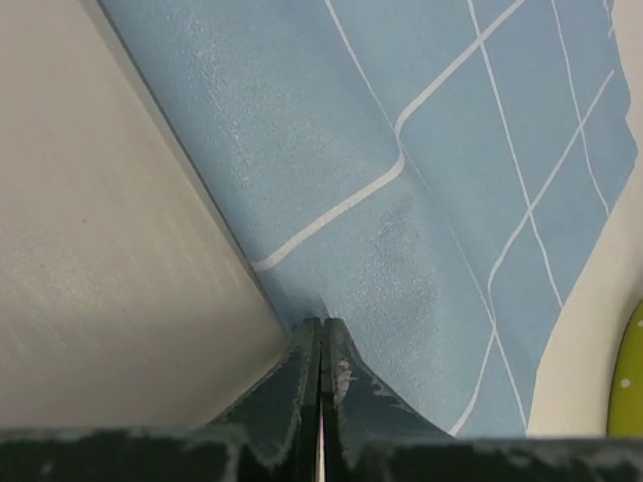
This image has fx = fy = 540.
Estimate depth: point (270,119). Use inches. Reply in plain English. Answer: Point (270,119) has a depth from the camera of 5in.
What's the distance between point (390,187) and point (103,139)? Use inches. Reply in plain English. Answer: The straight-line distance between point (390,187) and point (103,139) is 3in.
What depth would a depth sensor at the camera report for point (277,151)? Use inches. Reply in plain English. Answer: Along the camera's viewing axis, point (277,151) is 5in out.
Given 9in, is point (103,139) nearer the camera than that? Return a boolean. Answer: True
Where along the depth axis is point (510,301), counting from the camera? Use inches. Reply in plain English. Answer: The camera is separated from point (510,301) by 9in.
